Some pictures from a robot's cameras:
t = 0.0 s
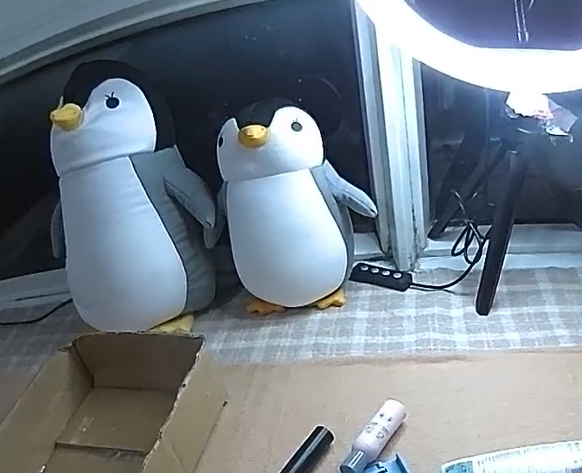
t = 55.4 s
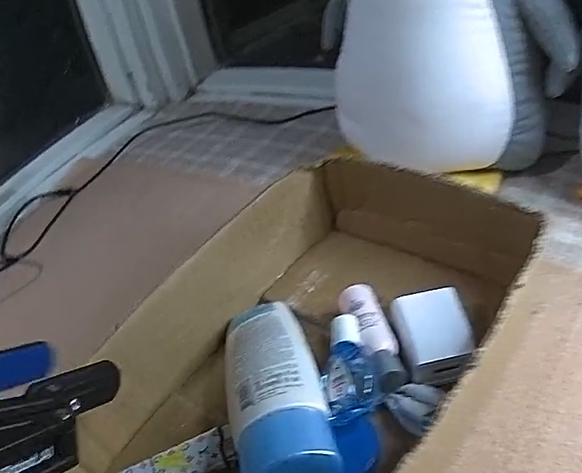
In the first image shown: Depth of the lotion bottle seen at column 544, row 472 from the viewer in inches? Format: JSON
{"estimate_in": 11.3}
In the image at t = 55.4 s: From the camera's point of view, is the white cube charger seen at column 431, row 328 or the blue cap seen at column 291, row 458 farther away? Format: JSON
{"estimate": "white cube charger"}
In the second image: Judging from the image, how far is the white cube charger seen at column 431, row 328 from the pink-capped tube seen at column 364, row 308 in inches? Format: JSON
{"estimate_in": 1.6}
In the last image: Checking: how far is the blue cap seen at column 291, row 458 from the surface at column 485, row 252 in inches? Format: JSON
{"estimate_in": 7.0}
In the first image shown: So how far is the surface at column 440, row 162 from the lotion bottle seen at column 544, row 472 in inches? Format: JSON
{"estimate_in": 14.2}
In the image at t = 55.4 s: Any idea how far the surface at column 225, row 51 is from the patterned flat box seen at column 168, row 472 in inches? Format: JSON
{"estimate_in": 23.3}
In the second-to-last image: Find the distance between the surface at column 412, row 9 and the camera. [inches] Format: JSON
{"estimate_in": 15.9}
